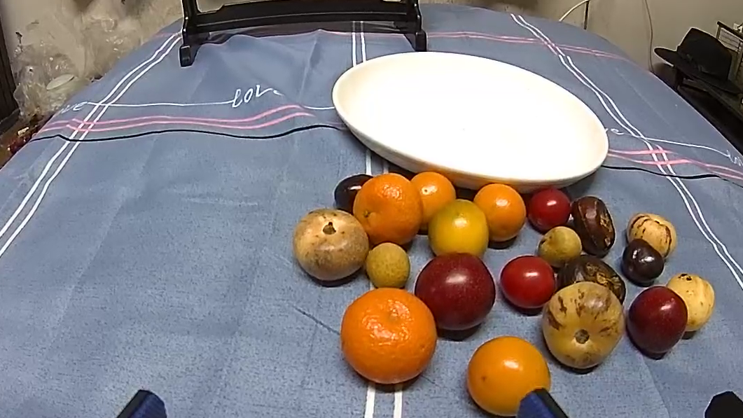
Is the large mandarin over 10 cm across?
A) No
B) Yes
A) No
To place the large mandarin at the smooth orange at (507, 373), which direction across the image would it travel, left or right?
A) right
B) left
A) right
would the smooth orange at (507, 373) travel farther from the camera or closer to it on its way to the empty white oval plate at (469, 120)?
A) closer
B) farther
B) farther
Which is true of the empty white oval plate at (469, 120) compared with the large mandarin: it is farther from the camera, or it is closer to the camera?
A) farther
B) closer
A) farther
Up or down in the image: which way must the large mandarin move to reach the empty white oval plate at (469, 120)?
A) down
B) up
B) up
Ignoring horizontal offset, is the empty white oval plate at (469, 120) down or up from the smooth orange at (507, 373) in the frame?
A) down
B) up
B) up
